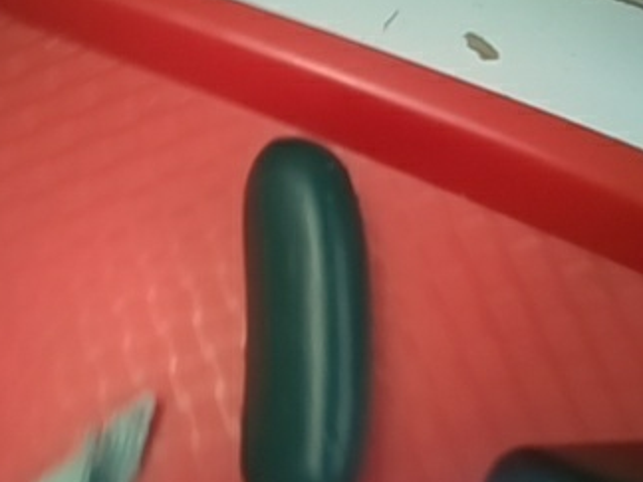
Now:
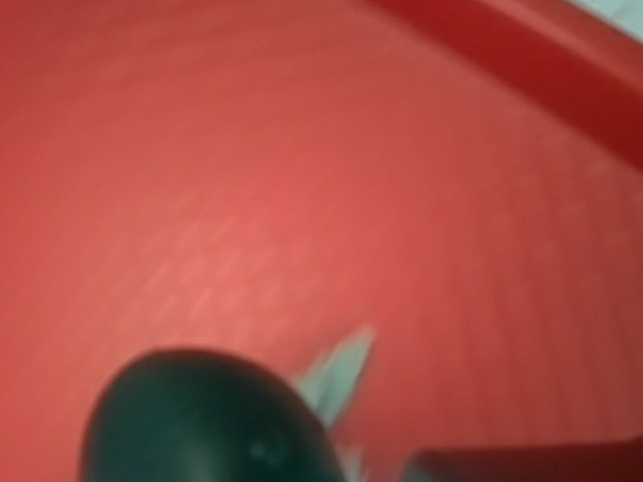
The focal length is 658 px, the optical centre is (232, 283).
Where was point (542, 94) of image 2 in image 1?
[306, 119]
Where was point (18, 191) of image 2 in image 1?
out of view
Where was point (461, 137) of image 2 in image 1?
[236, 176]
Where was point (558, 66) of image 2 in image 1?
[311, 89]
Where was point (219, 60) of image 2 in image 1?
[4, 140]
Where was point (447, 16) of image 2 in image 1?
[204, 61]
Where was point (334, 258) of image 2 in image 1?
[124, 316]
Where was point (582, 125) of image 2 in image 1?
[352, 143]
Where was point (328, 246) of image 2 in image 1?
[117, 305]
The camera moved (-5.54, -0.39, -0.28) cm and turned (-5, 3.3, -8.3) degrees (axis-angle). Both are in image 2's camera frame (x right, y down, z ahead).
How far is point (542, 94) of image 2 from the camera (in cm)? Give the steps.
Match in image 1: (306, 119)
Lens distortion: too large to triangulate
Estimated depth ≈ 14.4 cm
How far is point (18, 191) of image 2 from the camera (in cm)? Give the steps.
Match in image 1: out of view, so can't triangulate
Estimated depth ≈ 15.6 cm
